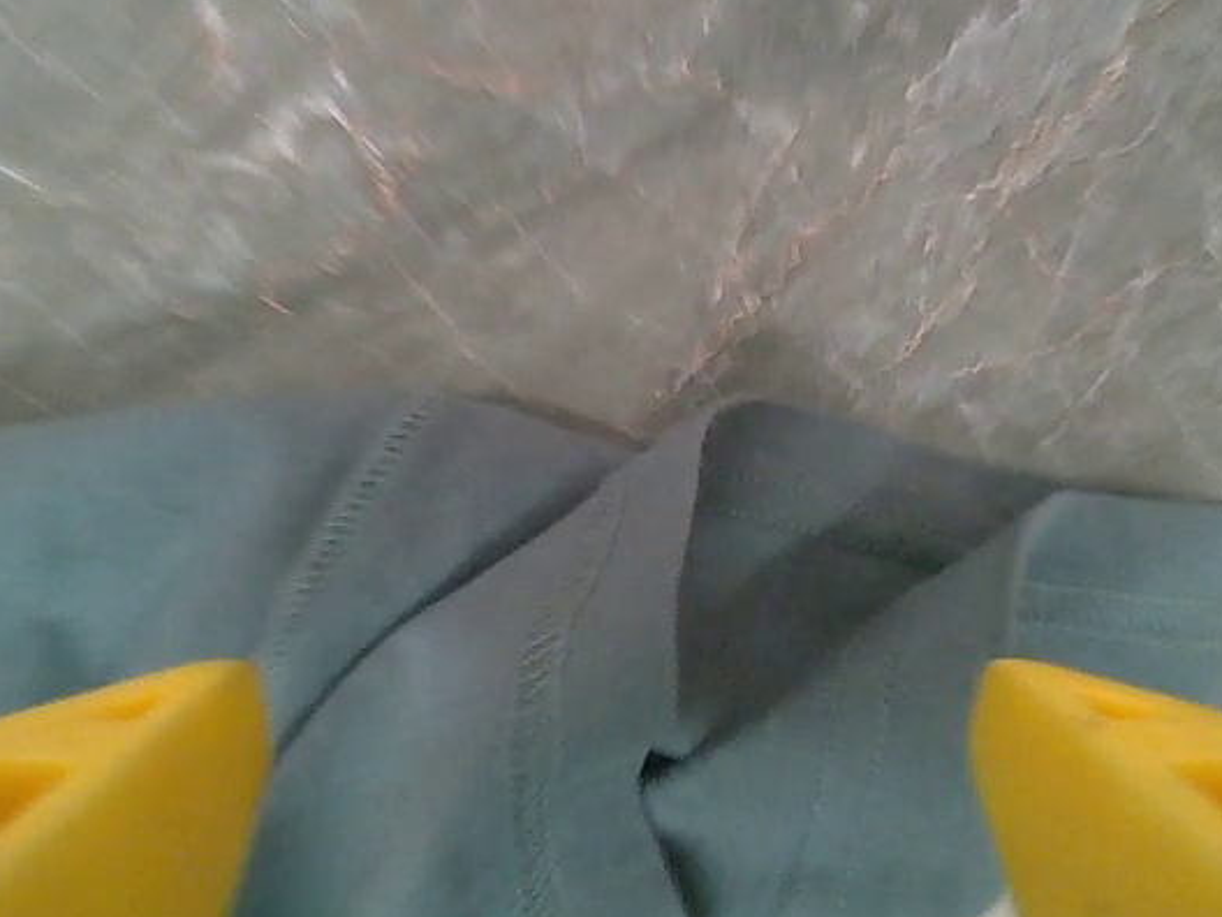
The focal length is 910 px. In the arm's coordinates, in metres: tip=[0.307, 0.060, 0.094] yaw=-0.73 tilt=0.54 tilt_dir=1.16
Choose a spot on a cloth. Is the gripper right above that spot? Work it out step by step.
Cloth: at (593, 681)
Going straight down, the gripper lands at: (658, 637)
Error right in the picture ≈ -0.009 m
Error up in the picture ≈ -0.007 m
Picture right, in the arm's axes = (cos(yaw), sin(yaw)) = (cos(-0.73), sin(-0.73)) = (0.745, -0.667)
Picture up, in the arm's axes = (-sin(yaw), cos(yaw)) = (0.667, 0.745)
Move = error right × picture right + error up × picture up = -0.009 × (0.745, -0.667) + (-0.007) × (0.667, 0.745) = (-0.011, 0.001) m
Target = tip + move = (0.307, 0.060) + (-0.011, 0.001) = (0.296, 0.061) m
Distance to move = √((-0.011)² + 0.001²) = 0.011 m
Lined up (within 0.02 m)? 0.011 < 0.02, so yes
